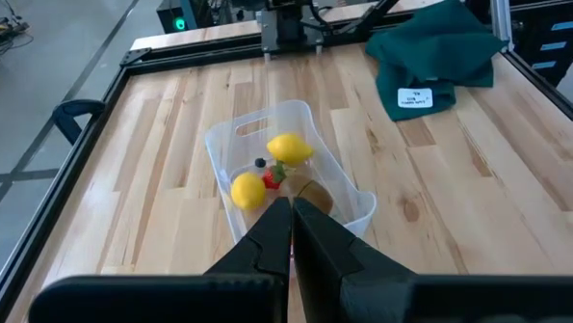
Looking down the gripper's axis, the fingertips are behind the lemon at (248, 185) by 24 cm.
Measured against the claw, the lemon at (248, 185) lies left.
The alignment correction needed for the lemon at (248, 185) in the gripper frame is 3 cm left and 10 cm down.
